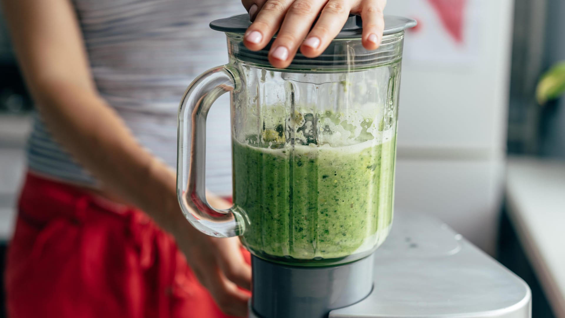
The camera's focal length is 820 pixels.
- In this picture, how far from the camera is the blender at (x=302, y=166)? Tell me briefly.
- The depth is 0.686 m.
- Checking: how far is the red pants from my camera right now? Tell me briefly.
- It's about 1.097 m away.
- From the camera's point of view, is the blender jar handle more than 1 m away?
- no
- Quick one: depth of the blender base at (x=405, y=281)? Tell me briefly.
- About 0.801 m from the camera.
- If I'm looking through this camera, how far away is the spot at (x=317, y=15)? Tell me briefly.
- Around 0.663 m.
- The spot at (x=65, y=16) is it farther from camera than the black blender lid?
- yes
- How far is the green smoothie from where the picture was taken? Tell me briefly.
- The green smoothie sits about 0.692 m away.
